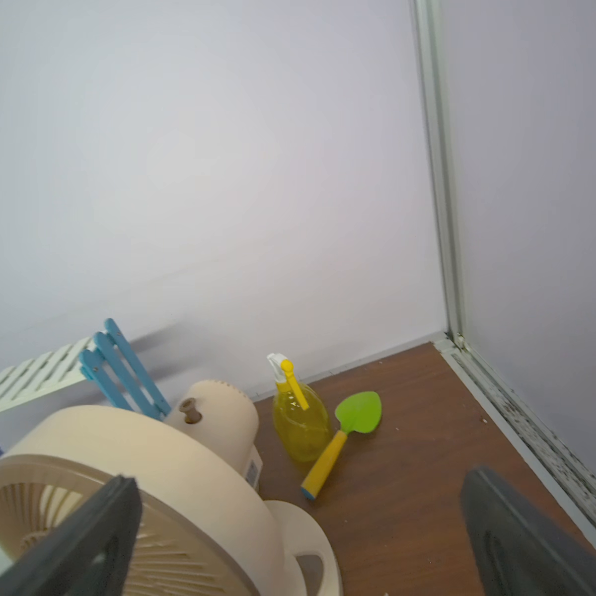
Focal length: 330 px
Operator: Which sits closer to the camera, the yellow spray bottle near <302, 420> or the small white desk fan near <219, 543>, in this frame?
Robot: The small white desk fan.
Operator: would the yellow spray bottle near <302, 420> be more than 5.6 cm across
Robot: Yes.
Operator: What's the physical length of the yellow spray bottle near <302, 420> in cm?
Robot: About 16.8 cm.
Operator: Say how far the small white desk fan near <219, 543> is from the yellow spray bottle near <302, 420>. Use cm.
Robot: About 31.6 cm.
